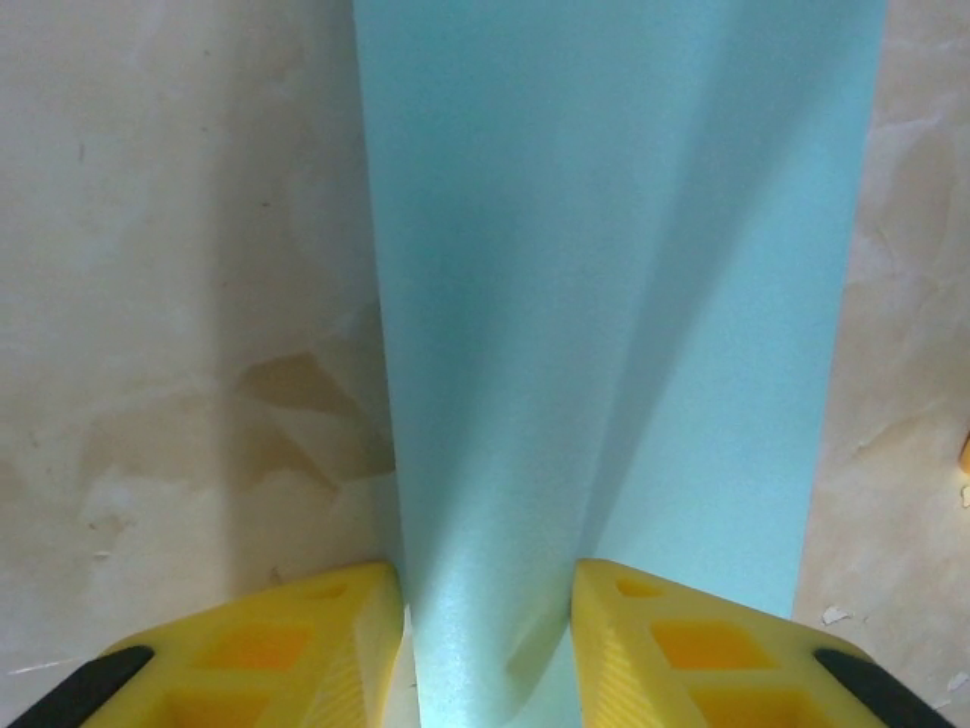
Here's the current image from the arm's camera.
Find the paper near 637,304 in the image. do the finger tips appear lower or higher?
lower
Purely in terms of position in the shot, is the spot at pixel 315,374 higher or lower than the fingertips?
higher
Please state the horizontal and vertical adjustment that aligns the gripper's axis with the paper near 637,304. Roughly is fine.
right by 24 millimeters and up by 41 millimeters
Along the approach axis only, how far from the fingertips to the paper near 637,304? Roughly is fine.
18 millimeters
